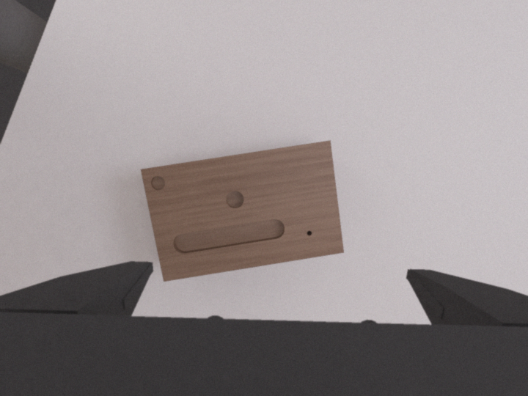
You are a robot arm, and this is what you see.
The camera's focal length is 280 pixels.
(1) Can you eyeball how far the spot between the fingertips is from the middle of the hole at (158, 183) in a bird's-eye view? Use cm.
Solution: 11.1cm
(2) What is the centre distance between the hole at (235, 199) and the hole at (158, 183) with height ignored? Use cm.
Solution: 8.1cm
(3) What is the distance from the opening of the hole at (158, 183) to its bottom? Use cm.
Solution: 0.4cm
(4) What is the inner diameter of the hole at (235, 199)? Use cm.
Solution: 1.9cm
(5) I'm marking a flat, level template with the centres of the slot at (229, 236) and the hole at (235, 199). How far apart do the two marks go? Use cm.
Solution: 4.0cm
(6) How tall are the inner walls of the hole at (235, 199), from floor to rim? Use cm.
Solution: 0.9cm
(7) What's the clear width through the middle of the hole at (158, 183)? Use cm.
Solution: 1.5cm
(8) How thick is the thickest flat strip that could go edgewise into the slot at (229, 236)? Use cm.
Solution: 2.2cm
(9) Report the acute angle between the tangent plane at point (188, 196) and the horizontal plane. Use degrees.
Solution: 0°
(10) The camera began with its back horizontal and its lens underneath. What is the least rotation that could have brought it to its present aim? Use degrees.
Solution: 7°
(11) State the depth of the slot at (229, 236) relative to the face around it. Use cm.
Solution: 0.8cm
